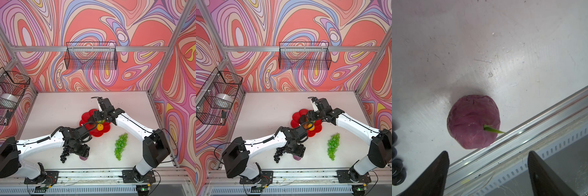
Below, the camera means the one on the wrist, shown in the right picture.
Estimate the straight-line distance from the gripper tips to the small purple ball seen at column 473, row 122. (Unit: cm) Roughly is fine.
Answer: 3
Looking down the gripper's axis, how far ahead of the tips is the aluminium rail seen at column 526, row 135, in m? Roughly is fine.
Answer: 0.09
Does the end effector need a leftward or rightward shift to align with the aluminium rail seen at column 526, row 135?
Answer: right
